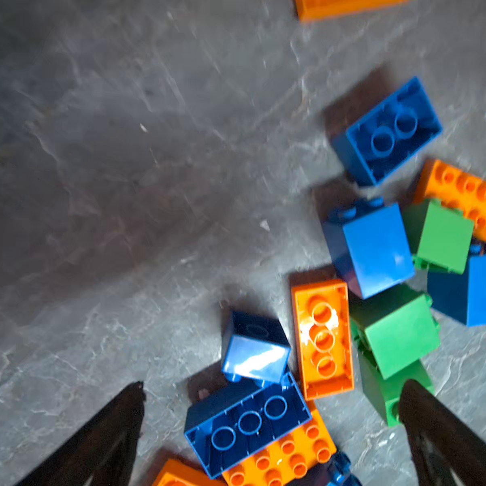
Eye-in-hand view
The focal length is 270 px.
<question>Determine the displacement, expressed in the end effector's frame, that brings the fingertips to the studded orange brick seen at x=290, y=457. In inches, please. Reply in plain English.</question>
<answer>The TCP reaches the studded orange brick seen at x=290, y=457 after a tool-frame translation of 0.5 inches right, 3.5 inches down and 1.1 inches forward.</answer>
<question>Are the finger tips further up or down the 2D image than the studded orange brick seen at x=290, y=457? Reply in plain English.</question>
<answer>In the 2D image, the finger tips appear further up.</answer>
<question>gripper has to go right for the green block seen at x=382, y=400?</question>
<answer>yes</answer>
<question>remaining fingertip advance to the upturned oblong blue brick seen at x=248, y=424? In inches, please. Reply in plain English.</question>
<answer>The along-axis distance from the fingertips to the upturned oblong blue brick seen at x=248, y=424 works out to 1.3 inches.</answer>
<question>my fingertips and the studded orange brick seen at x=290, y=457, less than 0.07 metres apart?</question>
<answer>no</answer>
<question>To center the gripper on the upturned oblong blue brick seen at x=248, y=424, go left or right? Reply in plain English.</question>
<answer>Aligning the TCP with the upturned oblong blue brick seen at x=248, y=424 requires a shift to the left.</answer>
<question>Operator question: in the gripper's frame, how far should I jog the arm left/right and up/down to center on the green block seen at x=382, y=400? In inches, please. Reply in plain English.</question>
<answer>Aligning the claw with the green block seen at x=382, y=400 in gripper coordinates takes 2.6 inches right and 2.4 inches down.</answer>
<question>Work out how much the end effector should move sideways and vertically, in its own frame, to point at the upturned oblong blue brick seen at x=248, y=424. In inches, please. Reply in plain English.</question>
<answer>Aligning the claw with the upturned oblong blue brick seen at x=248, y=424 in the tool frame takes 0.5 inches left and 2.7 inches down.</answer>
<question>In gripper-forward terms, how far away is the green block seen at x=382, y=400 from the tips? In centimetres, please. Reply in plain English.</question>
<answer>In the gripper's forward direction, the gap from the tips to the green block seen at x=382, y=400 measures 4.1 centimetres.</answer>
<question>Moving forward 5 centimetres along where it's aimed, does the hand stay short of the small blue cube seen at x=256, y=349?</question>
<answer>no</answer>
